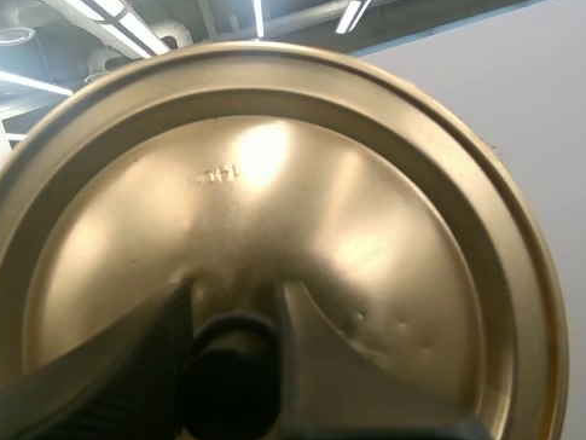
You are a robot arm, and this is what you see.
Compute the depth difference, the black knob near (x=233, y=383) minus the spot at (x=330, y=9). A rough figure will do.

-184 inches

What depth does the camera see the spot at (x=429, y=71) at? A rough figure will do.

19 inches

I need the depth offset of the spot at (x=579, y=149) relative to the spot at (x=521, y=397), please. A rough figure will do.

13 inches

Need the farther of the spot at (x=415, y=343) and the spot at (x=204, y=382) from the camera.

the spot at (x=415, y=343)

